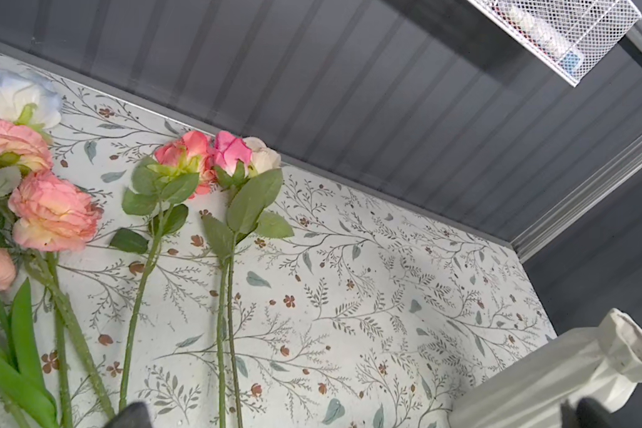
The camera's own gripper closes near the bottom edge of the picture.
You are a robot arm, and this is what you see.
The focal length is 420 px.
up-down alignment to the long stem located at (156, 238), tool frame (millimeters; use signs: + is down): 153
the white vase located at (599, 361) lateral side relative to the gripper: right
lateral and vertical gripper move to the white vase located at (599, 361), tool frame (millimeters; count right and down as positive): 241, 246
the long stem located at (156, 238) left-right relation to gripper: left
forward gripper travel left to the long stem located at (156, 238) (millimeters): 303
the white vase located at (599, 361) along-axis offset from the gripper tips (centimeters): 23.5
